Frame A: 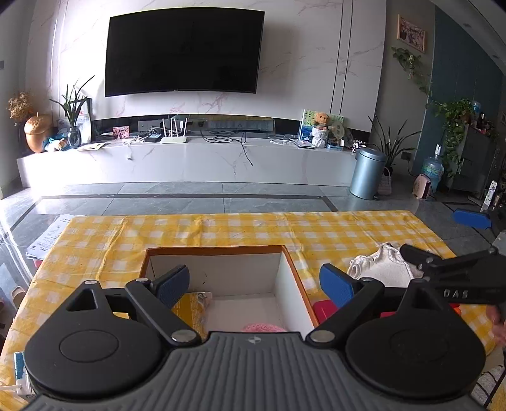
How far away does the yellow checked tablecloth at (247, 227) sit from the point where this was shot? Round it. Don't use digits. fifty-eight centimetres
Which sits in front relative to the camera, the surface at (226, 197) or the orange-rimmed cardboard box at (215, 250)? the orange-rimmed cardboard box at (215, 250)
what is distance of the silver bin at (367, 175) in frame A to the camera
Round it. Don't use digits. one hundred sixty-eight centimetres
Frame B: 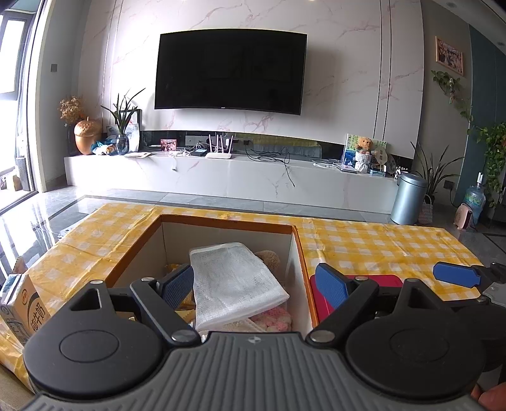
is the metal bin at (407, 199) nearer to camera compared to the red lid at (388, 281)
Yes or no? no
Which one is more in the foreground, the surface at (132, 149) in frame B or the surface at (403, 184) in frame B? the surface at (403, 184) in frame B
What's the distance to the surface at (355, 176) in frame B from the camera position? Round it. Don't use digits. one hundred sixty-six centimetres
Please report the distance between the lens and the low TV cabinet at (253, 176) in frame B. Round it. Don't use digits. one hundred seventy-one centimetres
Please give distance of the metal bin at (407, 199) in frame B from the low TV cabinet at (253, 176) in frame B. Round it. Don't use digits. one hundred nineteen centimetres
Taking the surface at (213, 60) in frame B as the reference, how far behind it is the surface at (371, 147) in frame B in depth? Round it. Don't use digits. twenty-four centimetres
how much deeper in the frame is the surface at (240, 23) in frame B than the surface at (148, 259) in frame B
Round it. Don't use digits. one hundred fourteen centimetres
